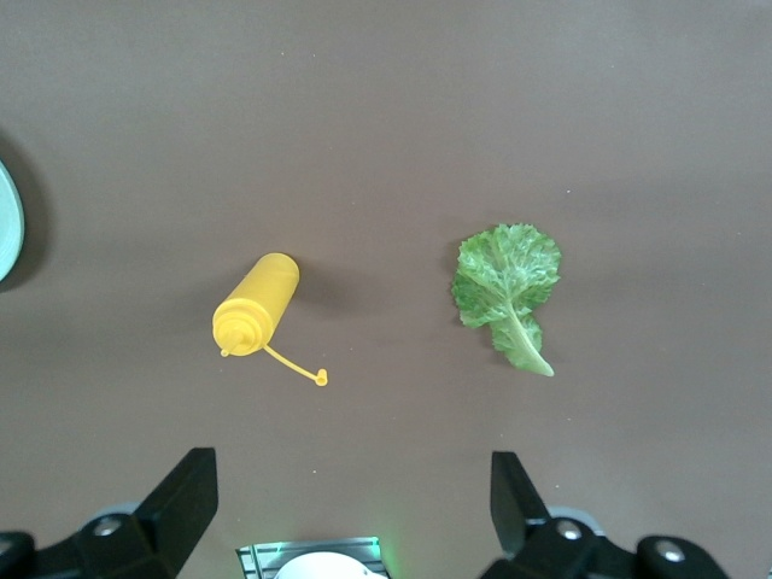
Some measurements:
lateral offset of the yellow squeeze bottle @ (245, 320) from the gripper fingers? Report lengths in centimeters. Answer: 9.6 to the left
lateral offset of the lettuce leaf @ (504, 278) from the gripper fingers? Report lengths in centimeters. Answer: 13.4 to the right
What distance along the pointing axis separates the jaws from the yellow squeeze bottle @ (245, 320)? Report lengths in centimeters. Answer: 19.5
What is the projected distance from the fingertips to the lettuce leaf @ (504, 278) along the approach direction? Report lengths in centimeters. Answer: 32.5
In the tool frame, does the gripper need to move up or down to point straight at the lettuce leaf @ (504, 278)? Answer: up
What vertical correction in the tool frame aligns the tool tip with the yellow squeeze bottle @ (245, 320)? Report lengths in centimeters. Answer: 1.5 up
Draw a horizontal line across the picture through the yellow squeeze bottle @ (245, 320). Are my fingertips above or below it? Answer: below
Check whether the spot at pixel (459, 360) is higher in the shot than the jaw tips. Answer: yes
